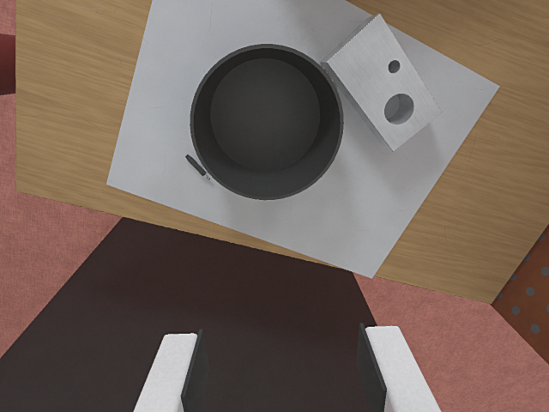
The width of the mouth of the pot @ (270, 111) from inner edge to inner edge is 6.4 inches.
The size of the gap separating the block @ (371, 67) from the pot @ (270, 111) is 0.6 inches.
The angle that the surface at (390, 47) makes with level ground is 0°.
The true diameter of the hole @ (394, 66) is 0.6 inches.
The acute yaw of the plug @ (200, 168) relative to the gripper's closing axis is 53°.
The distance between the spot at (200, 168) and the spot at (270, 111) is 4.9 inches.
